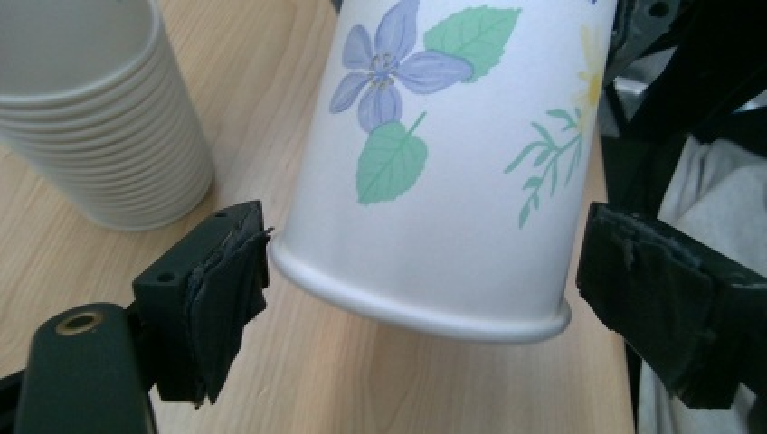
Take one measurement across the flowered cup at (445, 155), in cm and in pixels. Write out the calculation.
Actual size ≈ 5.7 cm
Edge pixels: (310, 135), (582, 176)
Apparent size = √((582 − 310)² + (176 − 135)²) = 275 px
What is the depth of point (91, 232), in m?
0.200
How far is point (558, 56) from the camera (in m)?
0.071
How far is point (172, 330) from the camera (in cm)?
6.6
